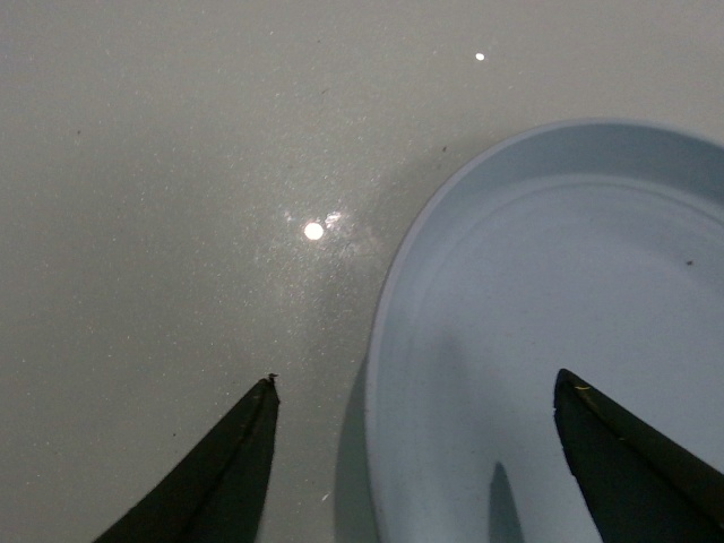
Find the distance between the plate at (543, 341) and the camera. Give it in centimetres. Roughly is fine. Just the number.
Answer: 14
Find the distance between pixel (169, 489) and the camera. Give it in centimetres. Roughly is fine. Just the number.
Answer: 7
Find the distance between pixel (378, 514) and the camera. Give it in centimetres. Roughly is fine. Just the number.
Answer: 10
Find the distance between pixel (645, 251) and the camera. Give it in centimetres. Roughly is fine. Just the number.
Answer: 16
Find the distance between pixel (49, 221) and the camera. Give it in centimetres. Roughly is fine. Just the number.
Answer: 14
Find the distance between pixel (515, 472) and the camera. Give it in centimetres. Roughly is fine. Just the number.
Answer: 12
